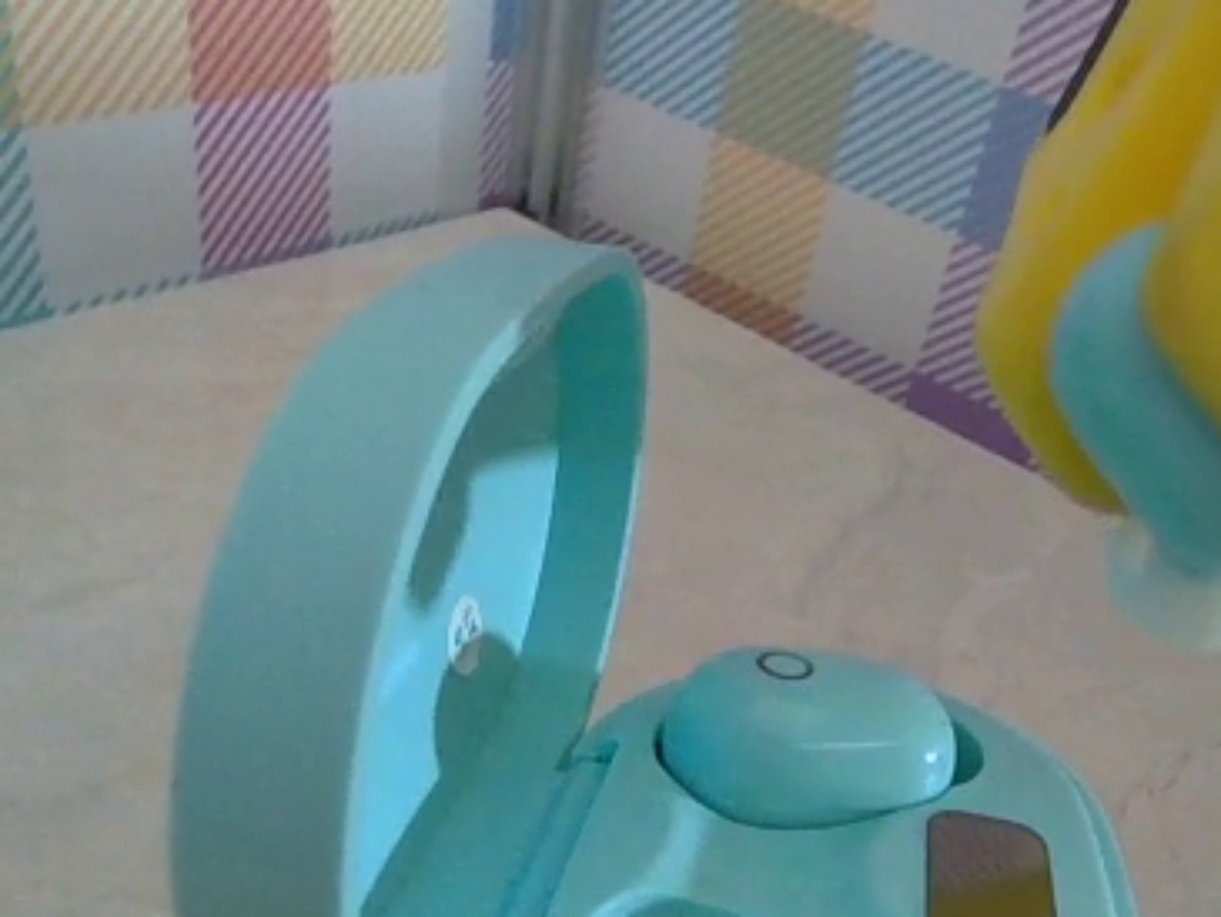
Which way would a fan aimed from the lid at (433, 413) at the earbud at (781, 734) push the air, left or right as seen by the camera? right
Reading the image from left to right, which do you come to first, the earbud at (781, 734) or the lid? the lid
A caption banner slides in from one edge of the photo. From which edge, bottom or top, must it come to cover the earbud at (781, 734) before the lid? bottom
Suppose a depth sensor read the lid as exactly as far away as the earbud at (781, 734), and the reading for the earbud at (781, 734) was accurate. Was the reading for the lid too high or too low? too high
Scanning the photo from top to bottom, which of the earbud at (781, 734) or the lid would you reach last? the earbud
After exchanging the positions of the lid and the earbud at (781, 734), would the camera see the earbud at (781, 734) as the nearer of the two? yes
